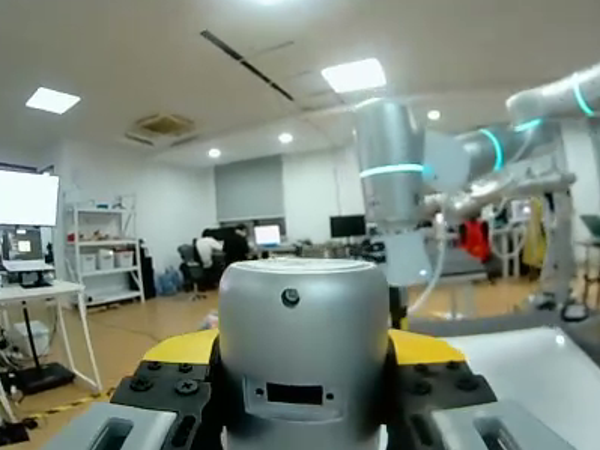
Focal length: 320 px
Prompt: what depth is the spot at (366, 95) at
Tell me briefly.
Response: 3.65 m.

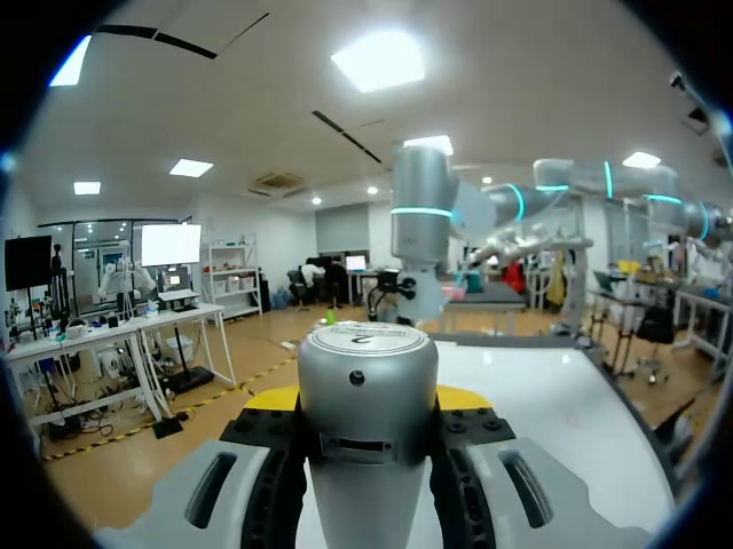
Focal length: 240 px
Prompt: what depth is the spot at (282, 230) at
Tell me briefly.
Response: 5.30 m.

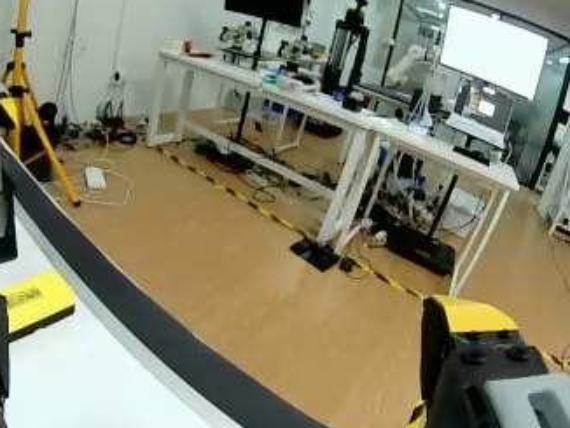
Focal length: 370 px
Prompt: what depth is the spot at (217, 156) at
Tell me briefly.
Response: 2.77 m.

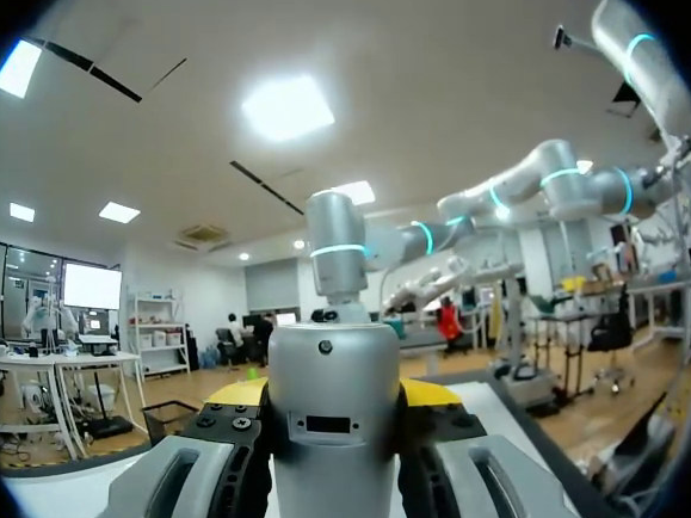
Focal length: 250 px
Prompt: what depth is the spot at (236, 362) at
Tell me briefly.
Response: 4.73 m.

